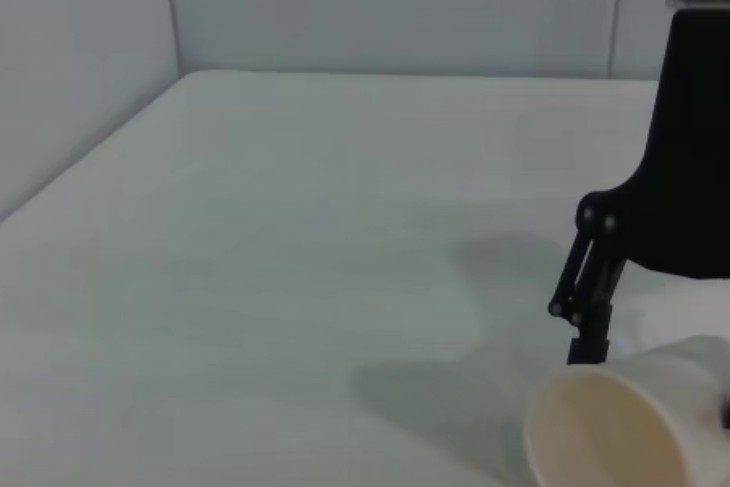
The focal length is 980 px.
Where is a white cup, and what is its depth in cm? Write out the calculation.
Position in the image: (630, 452)
Edges: (534, 474), (723, 429)
Size in the image = sqrt((723 - 534)**2 + (474 - 429)**2) = 194 px
Physical size ~ 7.4 cm
Distance from the camera = focal length * physical size / size in the image = 980 * 7.4 / 194 = 37.4 cm
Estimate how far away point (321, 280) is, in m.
0.595
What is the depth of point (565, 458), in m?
0.403
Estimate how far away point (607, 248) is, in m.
0.398
